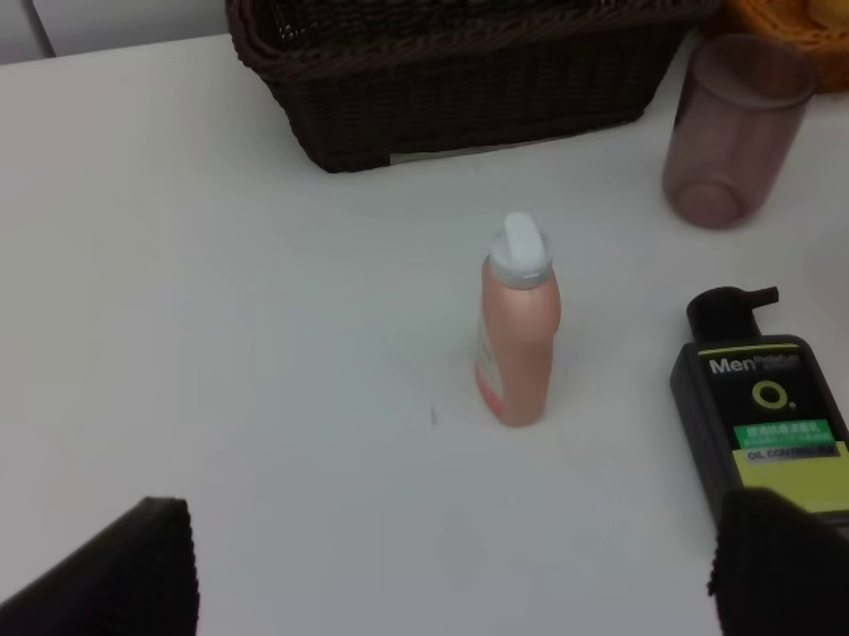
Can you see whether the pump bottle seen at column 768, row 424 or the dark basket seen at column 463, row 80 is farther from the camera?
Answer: Looks like the dark basket.
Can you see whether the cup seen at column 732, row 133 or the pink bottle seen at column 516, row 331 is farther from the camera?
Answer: Looks like the cup.
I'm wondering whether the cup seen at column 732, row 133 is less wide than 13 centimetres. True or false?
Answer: True
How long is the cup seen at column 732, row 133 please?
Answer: 10.9 centimetres end to end.
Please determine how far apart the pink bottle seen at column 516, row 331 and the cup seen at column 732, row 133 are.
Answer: Somewhere around 17.9 centimetres.
